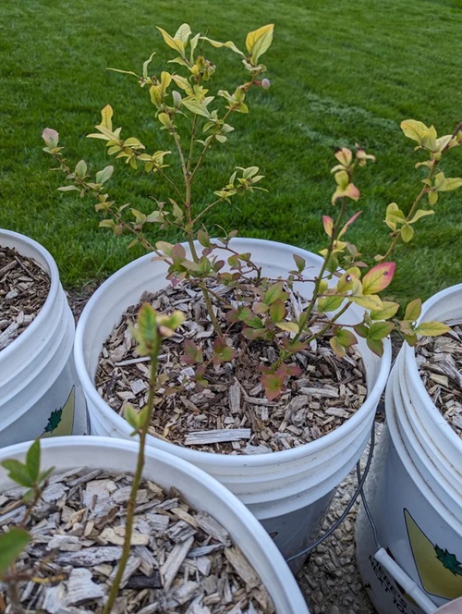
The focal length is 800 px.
Q1. So how far away from us is the plant stem near x=321, y=274 in this picture? Roughly is fine.
A1. 28 in.

Q2. So how far away from us is the bucket handle near x=350, y=501 in this picture? Roughly is fine.
A2. 35 in.

Q3. So how far away from us is the white plastic bucket near x=258, y=474 in this picture? Roughly is fine.
A3. 29 in.

